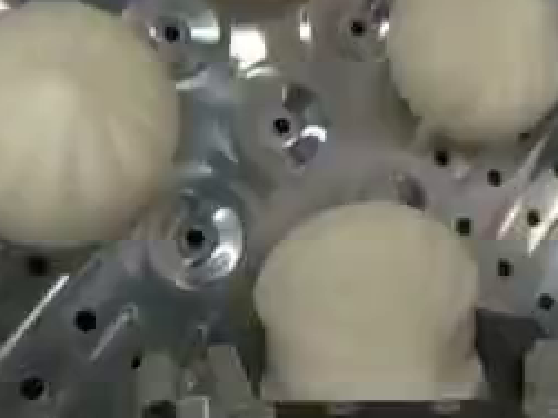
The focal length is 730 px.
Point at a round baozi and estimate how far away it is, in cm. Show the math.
Position in the image: (52, 96)
Endpoints: (51, 3), (51, 245)
Apparent size = 245 - 3 = 242 px
Real size: about 7.0 cm
Depth = focal length * real size / apparent size = 730 * 7.0 / 242 = 21.1 cm
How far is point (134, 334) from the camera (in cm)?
23.2
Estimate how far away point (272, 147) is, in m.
0.259
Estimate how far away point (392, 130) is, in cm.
27.3
